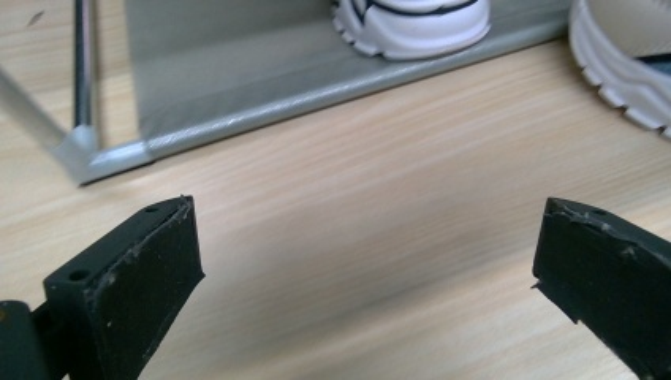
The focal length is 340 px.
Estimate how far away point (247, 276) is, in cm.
13.8
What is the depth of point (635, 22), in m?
0.15
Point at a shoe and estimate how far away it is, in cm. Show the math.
Location: (401, 29)
Endpoints: (336, 30), (488, 30)
Apparent size = 488 - 336 = 152 px
Actual size ≈ 8.5 cm
Depth = focal length × actual size / apparent size = 340 × 8.5 / 152 = 19.0 cm
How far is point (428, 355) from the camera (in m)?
0.12
